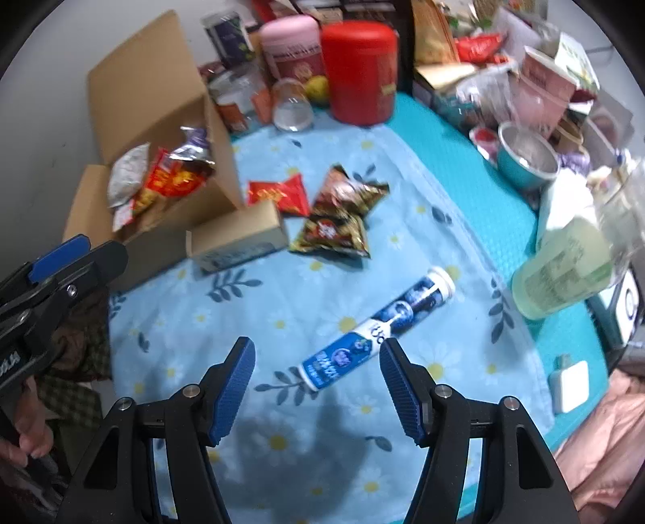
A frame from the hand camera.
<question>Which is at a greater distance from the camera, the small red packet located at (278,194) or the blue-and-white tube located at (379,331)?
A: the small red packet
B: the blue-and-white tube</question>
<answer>A</answer>
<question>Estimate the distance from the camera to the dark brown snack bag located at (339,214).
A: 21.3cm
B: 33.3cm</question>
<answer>A</answer>
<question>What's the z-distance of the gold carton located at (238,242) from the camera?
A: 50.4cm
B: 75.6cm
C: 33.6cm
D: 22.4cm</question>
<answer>D</answer>
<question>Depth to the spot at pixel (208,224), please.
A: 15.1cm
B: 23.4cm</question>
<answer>B</answer>
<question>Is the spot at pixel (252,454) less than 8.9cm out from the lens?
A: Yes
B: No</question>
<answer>B</answer>
